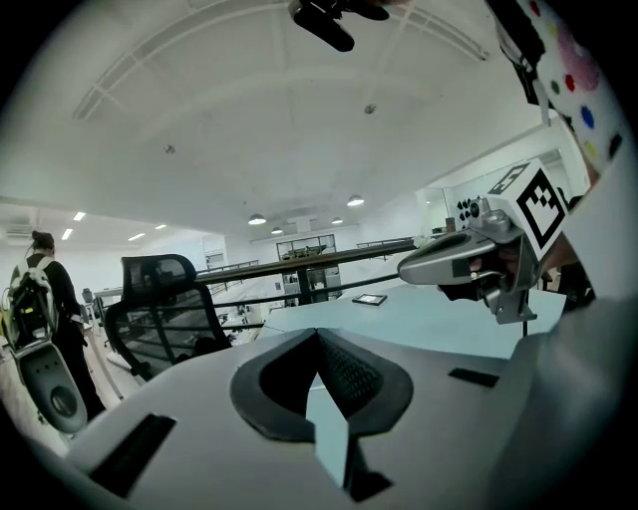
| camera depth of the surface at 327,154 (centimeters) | 314 |
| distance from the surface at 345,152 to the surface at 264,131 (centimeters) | 187 |
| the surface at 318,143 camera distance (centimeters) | 280 |
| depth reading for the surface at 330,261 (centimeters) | 93 |
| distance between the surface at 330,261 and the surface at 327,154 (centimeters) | 329 |
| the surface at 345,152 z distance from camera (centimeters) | 311 |
